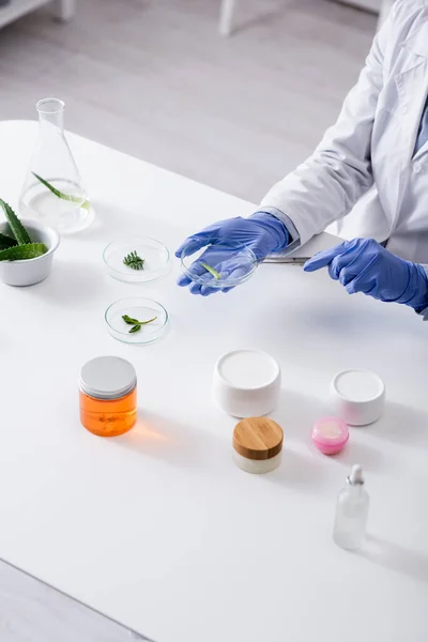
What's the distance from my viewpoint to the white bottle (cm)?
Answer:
Roughly 148 centimetres.
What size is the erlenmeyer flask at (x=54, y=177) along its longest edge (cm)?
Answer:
I'd put the erlenmeyer flask at (x=54, y=177) at 18 centimetres.
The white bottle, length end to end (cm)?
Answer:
Estimated 9 centimetres.
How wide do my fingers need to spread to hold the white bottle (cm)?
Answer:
3 centimetres wide.
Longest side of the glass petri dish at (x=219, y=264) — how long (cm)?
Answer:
around 10 centimetres
